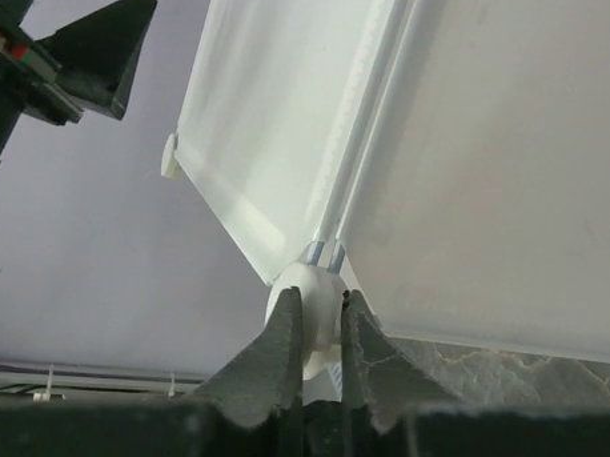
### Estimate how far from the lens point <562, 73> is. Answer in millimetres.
153 millimetres

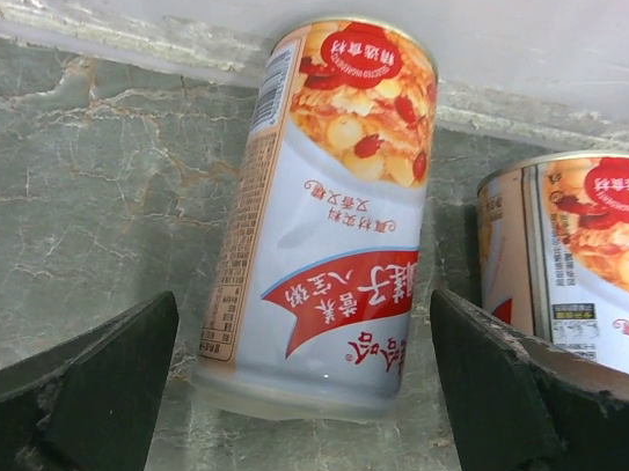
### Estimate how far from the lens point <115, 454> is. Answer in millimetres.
100 millimetres

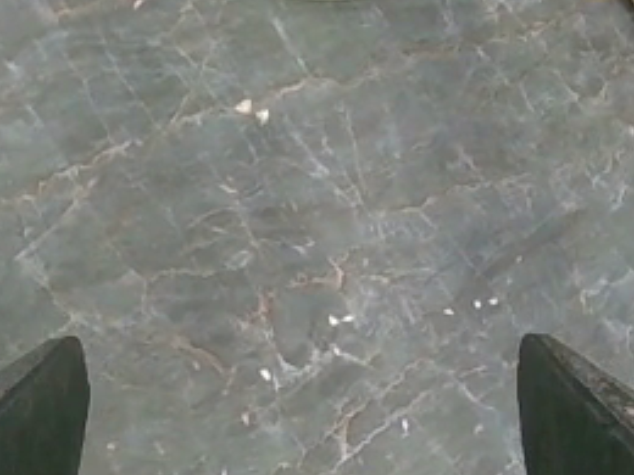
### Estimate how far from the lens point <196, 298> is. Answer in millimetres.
301 millimetres

